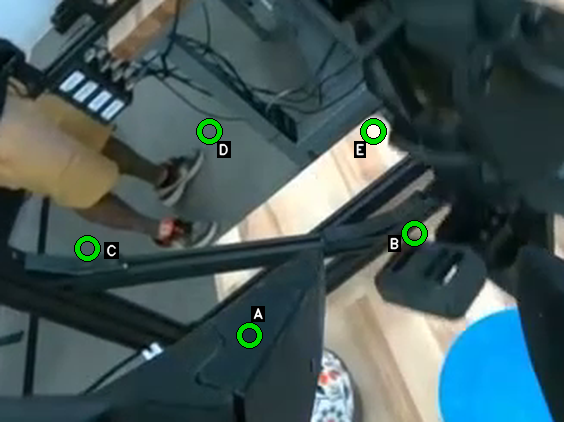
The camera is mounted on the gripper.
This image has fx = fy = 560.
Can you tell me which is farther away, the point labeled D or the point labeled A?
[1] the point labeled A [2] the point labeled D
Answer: 2
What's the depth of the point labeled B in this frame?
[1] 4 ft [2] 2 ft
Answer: 2
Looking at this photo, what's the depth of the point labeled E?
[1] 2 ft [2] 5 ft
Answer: 1
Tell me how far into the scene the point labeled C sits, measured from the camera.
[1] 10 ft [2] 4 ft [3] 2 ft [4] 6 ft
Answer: 1
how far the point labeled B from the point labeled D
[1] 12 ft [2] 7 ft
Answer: 2
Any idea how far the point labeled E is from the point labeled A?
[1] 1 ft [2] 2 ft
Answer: 2
